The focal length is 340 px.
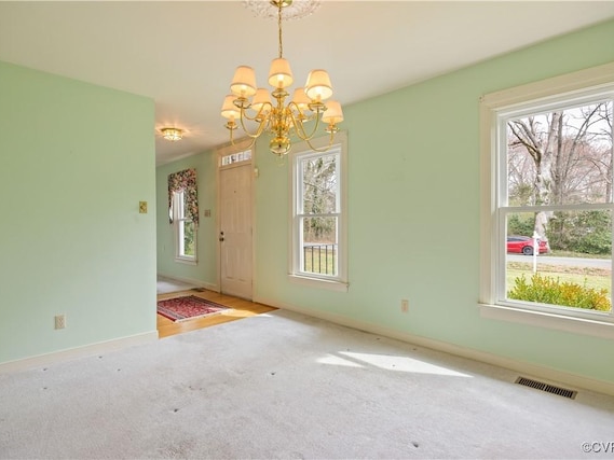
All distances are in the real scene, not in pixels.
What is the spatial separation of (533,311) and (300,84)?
2707mm

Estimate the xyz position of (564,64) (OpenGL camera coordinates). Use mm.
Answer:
(1819, 1173, -2403)

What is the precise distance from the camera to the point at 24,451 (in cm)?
170

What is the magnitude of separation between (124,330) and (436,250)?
120 inches

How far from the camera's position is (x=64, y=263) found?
289 centimetres

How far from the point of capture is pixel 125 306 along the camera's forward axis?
10.7 ft

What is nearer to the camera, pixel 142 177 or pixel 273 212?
pixel 142 177

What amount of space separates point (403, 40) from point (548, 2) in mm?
851

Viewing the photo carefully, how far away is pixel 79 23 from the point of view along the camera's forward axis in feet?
7.08

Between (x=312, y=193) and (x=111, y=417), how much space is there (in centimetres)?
305

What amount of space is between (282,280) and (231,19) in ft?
10.4

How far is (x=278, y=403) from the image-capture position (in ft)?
7.14

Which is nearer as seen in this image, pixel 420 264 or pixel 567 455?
pixel 567 455

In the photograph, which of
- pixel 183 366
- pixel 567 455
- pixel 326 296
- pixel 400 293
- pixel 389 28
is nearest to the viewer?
pixel 567 455

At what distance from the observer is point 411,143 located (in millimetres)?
3208

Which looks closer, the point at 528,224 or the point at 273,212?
the point at 528,224

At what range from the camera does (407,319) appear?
3.30 m

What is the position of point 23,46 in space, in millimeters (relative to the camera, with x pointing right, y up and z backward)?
(-2053, 1325, -2414)

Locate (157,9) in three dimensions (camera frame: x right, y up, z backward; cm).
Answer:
(-91, 134, -203)

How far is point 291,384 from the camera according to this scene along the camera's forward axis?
244 cm

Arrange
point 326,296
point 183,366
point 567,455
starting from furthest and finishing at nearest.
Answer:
point 326,296 → point 183,366 → point 567,455

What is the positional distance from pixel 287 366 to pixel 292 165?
2.55m

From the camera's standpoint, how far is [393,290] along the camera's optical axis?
134 inches
